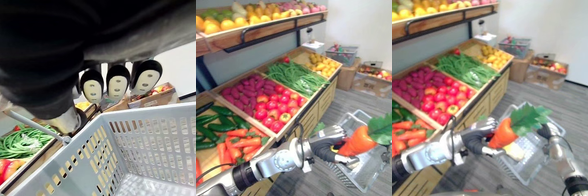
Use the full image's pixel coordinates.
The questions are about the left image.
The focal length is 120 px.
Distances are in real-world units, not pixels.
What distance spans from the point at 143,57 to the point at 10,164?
65.1 centimetres

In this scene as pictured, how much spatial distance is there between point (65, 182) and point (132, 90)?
0.21m

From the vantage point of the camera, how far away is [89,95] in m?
0.11

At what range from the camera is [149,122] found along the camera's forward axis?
25.0cm

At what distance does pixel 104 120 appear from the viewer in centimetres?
31.7

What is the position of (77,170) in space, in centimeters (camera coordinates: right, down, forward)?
(-4.0, 14.1, 23.5)

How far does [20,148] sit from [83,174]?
0.59m

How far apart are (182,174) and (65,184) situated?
0.24 metres

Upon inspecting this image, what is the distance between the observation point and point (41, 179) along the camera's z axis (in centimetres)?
18.5

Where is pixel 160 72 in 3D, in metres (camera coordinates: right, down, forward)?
(0.044, -0.018, 0.089)

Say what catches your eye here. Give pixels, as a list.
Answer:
- wire handle (28,122)

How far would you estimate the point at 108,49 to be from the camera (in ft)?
0.21

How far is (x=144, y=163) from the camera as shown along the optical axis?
0.988ft

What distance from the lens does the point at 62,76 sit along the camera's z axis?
0.06 meters

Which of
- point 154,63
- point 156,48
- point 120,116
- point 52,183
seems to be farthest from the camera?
point 120,116

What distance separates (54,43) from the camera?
0.05m

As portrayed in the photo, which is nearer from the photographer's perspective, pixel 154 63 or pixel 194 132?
pixel 154 63

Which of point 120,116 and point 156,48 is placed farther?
point 120,116
